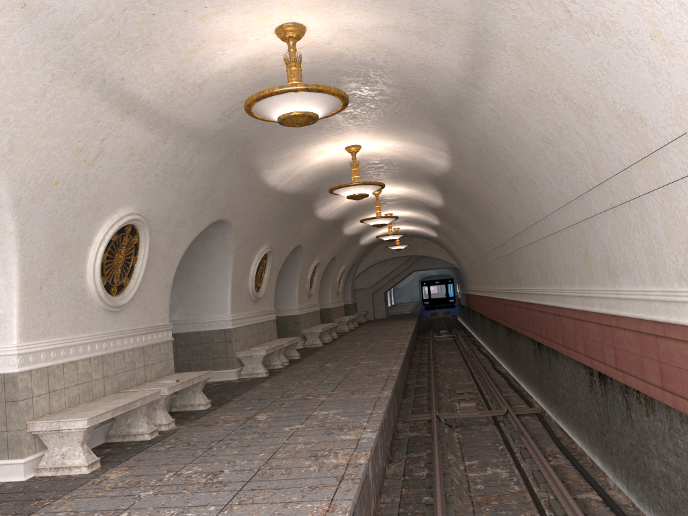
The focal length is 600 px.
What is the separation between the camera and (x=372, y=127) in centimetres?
938

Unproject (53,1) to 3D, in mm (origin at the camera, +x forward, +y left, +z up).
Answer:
(4178, 2038, 1797)

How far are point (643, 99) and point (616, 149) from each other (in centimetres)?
84

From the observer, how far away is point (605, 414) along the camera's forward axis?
6996mm

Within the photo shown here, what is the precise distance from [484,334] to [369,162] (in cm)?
1248

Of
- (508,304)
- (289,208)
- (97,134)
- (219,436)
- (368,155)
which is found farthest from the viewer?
(508,304)

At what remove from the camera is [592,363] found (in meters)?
6.92

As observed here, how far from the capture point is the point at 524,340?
1264 centimetres

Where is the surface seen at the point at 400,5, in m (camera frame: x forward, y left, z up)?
(5.09, -0.48, 2.16)

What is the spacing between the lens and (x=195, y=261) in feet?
37.1

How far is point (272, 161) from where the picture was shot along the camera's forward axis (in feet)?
31.9

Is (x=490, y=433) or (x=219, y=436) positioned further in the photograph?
(x=490, y=433)

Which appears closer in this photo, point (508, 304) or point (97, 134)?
point (97, 134)

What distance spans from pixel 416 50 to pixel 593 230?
8.36 feet

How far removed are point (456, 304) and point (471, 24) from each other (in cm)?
3044

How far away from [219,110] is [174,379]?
11.6 ft

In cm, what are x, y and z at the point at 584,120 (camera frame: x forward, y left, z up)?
(486, -197, 112)

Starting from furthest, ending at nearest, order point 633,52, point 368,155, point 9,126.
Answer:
point 368,155, point 9,126, point 633,52

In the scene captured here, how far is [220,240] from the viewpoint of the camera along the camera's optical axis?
1089cm

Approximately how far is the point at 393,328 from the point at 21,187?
18.4 meters

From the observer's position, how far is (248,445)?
5961mm

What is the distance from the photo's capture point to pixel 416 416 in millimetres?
10961
